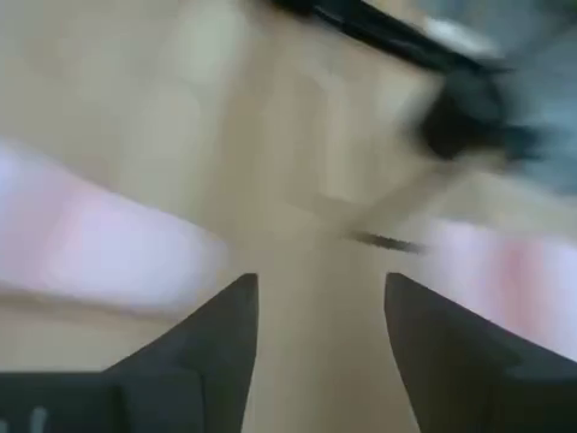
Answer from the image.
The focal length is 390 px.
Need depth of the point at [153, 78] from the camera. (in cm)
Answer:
39.8
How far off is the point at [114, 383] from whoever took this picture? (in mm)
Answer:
34
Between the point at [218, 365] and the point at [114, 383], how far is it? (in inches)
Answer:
1.2
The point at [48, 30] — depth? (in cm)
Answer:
37.3
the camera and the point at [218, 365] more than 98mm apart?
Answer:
No.
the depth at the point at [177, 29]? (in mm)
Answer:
445
